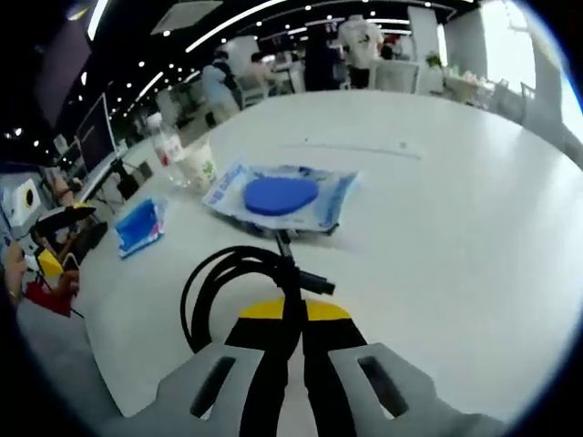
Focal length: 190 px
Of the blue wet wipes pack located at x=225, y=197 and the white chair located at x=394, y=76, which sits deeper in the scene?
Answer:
the white chair
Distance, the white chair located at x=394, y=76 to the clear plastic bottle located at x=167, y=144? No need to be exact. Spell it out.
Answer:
one hundred forty-seven centimetres
